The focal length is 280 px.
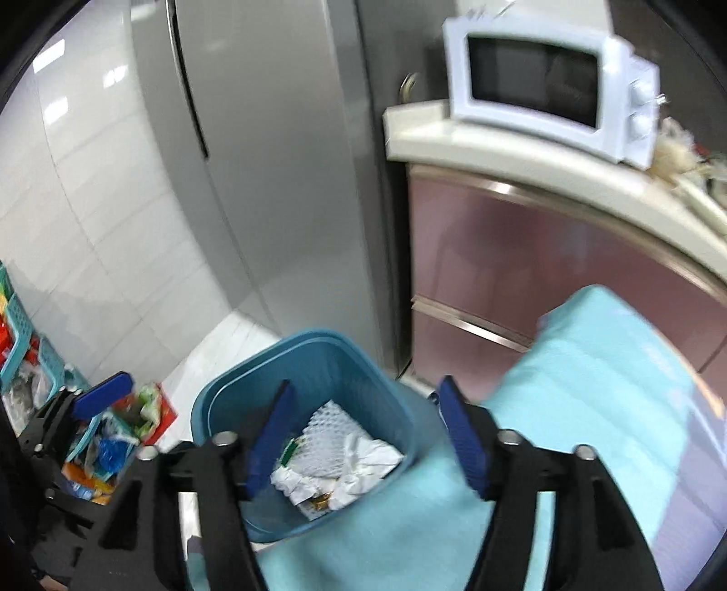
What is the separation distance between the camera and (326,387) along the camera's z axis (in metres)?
0.37

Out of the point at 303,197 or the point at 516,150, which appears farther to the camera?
the point at 303,197

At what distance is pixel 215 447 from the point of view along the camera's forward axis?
74mm

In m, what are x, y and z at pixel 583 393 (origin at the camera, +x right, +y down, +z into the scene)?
(0.166, 0.060, 0.159)

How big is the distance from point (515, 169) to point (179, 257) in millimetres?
1269

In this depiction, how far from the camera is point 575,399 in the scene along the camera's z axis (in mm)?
158

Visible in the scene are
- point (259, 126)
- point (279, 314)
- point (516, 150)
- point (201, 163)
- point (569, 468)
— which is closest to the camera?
point (569, 468)

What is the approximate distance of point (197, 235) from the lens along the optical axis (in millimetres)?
1012

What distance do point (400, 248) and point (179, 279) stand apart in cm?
104.4

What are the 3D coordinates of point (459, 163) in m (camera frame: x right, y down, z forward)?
(0.153, -0.246, 0.387)

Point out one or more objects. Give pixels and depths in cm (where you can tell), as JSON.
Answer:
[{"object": "white microwave", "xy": [545, 86]}, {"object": "pale tiled floor", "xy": [218, 345], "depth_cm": 126.4}, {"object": "cream countertop", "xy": [522, 154], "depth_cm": 31.4}]

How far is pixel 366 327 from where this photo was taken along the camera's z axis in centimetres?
71.2

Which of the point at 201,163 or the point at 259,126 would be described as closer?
the point at 259,126

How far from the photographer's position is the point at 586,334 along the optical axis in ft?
0.63

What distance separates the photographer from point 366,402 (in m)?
0.31

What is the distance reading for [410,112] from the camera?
430mm

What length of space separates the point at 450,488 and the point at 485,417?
0.269 feet

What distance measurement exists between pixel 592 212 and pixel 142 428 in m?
1.65
